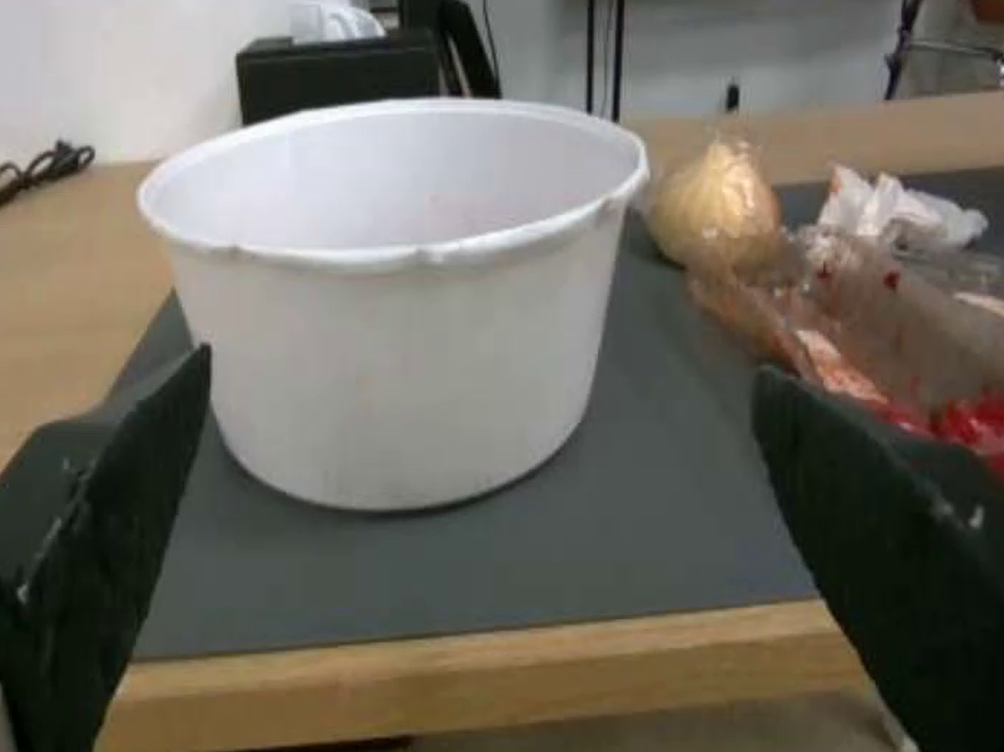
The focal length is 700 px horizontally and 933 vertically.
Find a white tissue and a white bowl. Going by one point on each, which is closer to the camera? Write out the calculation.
White tissue: at (889, 212), depth: about 46.0 cm
White bowl: at (393, 267), depth: about 24.0 cm
Comparison: 24.0 < 46.0
Answer: white bowl
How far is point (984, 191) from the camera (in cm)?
56.0
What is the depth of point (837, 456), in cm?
10.2
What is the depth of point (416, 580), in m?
0.270
